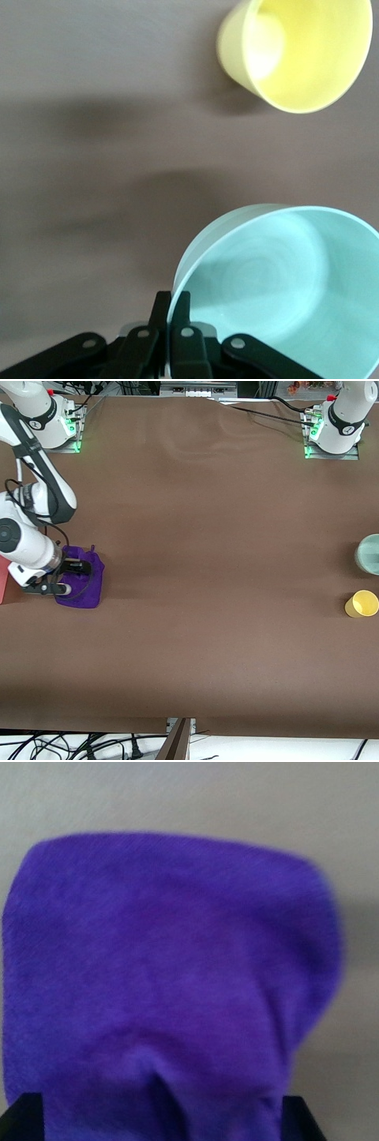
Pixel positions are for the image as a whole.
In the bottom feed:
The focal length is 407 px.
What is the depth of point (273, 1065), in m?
0.17
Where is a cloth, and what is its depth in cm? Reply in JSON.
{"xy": [170, 977], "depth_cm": 17.4}
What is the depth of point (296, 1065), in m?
0.20
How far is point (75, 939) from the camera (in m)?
0.18
